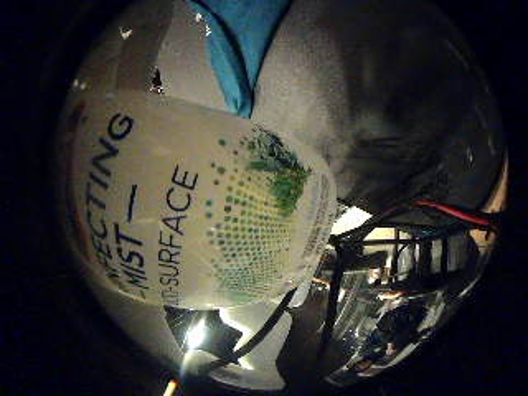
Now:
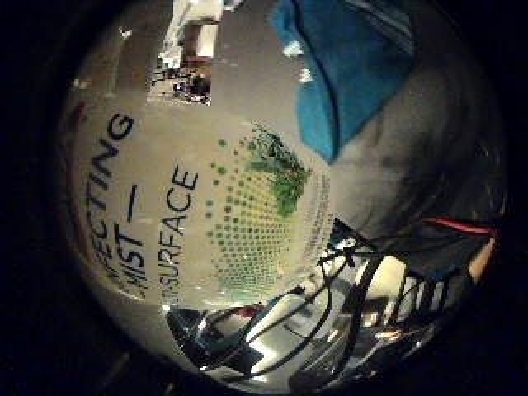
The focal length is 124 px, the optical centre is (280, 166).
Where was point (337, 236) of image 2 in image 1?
hidden
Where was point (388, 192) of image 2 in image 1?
[321, 122]
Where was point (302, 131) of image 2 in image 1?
[219, 82]
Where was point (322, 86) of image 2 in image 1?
[218, 33]
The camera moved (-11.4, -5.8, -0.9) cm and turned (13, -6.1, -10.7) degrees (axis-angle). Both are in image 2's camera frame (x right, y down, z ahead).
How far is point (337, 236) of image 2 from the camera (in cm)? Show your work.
In image 1: hidden, so can't triangulate
Estimated depth ≈ 38.2 cm
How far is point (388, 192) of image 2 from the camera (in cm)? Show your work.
In image 1: (321, 122)
Lens distortion: too large to triangulate
Estimated depth ≈ 17.8 cm
